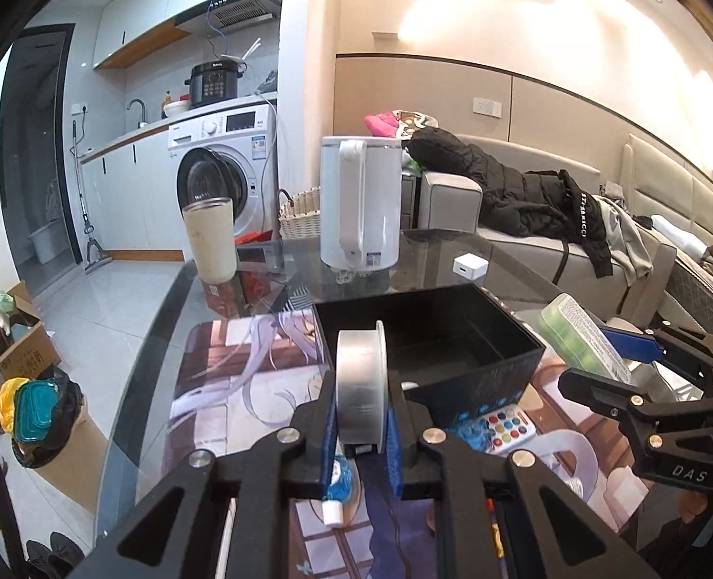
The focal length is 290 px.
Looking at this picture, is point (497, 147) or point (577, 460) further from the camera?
point (497, 147)

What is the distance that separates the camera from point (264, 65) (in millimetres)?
1190

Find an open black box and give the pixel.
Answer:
(465,368)

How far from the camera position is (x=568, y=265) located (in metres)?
0.93

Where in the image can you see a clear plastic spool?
(361, 384)

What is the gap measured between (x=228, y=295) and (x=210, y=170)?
3.258 ft

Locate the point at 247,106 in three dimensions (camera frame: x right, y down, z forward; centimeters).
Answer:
(-48.3, -81.2, 104.6)

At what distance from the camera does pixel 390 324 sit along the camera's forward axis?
0.29 meters

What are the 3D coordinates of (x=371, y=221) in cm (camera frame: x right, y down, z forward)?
(2.4, -10.8, 45.8)

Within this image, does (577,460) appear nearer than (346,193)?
Yes

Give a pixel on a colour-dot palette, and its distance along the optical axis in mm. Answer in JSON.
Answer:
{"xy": [507, 427], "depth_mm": 210}

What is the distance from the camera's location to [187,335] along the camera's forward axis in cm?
32.4

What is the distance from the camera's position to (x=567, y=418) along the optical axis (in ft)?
0.70

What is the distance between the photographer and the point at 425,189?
1004 mm

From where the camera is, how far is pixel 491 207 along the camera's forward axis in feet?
3.25

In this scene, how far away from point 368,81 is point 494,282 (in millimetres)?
1488

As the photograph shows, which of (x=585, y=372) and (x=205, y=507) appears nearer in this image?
(x=205, y=507)

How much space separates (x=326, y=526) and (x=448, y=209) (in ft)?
3.12

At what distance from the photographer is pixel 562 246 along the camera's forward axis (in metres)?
0.94

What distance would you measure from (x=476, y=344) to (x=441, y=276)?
0.20 metres
